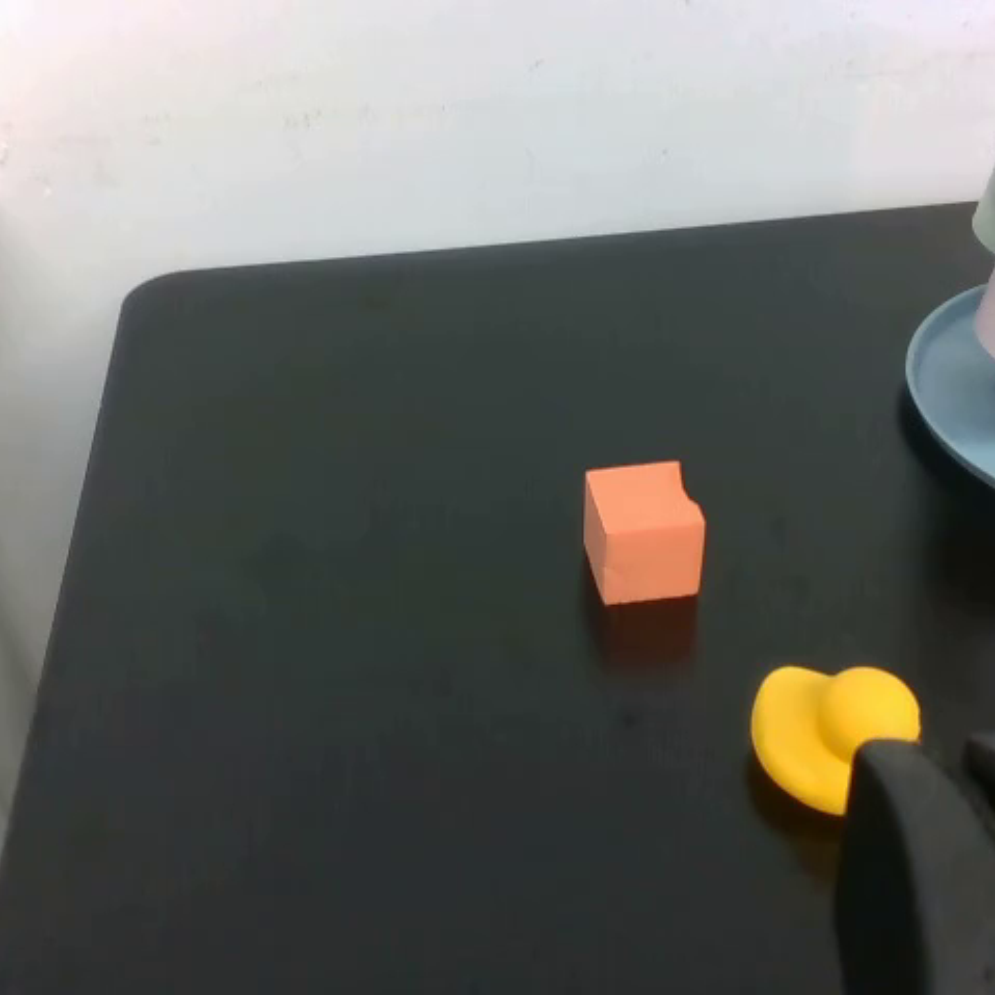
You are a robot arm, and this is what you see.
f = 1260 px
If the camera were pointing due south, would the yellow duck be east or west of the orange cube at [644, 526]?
west
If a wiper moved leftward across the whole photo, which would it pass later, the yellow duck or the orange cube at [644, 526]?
the orange cube
